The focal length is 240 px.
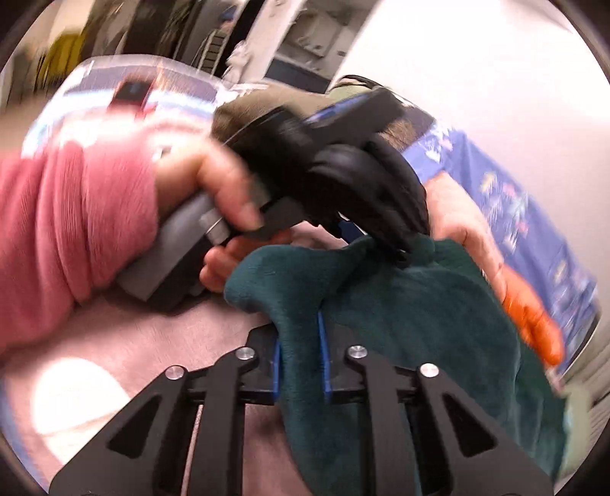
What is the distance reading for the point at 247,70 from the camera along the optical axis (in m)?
2.333

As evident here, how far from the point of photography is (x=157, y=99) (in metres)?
0.364

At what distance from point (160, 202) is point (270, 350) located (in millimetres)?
96

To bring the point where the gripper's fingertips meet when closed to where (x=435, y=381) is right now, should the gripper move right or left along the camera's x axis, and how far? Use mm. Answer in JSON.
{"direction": "right", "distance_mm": 45}

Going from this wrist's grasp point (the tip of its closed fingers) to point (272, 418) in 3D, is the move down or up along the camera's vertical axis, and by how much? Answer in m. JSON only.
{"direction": "down", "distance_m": 0.057}

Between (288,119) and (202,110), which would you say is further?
(202,110)

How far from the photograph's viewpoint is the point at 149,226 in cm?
10.4

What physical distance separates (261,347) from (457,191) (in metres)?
0.496

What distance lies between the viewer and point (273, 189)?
12.3 cm

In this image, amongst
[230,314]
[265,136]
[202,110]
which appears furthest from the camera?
[202,110]

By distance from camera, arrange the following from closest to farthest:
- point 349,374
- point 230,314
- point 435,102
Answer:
point 349,374
point 230,314
point 435,102

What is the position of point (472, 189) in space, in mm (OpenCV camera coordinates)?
(792, -280, 860)

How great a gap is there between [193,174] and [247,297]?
2.90 inches

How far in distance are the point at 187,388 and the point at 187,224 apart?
0.286 feet

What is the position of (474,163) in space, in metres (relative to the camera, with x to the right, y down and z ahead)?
(0.836, -0.416, 0.862)

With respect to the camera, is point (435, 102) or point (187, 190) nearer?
point (187, 190)

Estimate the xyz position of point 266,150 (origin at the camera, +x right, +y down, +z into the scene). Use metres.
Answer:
(-0.017, -0.049, 0.108)

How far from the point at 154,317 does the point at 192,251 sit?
0.169 ft

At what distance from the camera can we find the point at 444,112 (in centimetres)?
97.9

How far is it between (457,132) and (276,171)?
1272 mm

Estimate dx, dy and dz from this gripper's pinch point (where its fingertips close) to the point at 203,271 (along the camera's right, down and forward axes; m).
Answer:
(-0.060, -0.024, 0.001)

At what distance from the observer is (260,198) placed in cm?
12.2

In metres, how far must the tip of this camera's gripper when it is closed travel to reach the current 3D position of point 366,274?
0.057

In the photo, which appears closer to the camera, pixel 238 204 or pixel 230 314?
pixel 238 204

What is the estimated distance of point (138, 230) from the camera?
0.325 feet

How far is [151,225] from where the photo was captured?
0.105m

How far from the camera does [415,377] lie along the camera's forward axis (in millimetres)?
70
